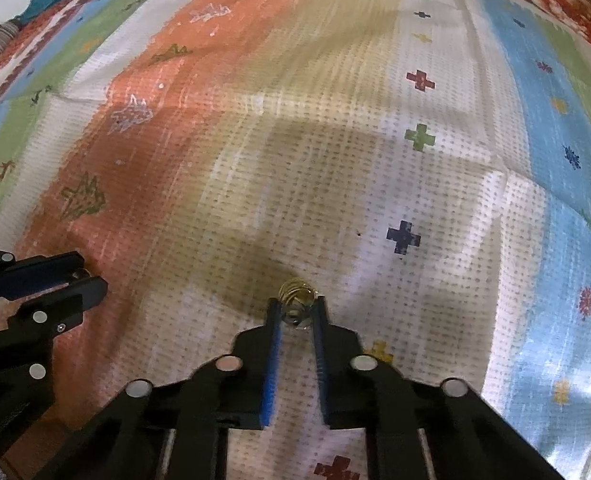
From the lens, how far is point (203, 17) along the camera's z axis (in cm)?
20.1

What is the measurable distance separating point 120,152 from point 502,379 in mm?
252

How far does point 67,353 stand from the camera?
12.0 cm

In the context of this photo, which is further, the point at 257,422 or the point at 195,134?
the point at 195,134

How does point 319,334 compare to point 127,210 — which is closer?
point 319,334

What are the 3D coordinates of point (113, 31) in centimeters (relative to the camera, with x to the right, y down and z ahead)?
(-19.7, -22.3, 20.9)

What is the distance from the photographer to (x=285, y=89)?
161mm

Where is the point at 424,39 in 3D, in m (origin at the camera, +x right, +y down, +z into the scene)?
(0.102, -0.159, 0.177)

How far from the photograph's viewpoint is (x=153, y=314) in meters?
0.127

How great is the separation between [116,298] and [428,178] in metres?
0.173

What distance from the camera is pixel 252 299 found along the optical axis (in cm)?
12.8

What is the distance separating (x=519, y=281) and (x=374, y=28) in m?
0.206

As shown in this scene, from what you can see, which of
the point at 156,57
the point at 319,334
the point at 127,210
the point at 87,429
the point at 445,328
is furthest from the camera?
the point at 156,57

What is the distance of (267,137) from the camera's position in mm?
152

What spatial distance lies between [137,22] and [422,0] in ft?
0.972

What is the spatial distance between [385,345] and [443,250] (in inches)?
2.04

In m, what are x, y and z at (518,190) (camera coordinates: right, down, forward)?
(0.125, -0.028, 0.128)

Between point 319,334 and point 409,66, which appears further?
point 409,66

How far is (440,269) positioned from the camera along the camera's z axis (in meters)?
0.124

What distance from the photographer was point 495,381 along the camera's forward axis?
0.341ft

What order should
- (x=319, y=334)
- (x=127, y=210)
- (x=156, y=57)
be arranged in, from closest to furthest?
(x=319, y=334)
(x=127, y=210)
(x=156, y=57)

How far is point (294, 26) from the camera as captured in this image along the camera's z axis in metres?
0.186

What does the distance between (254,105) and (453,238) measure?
0.431 feet
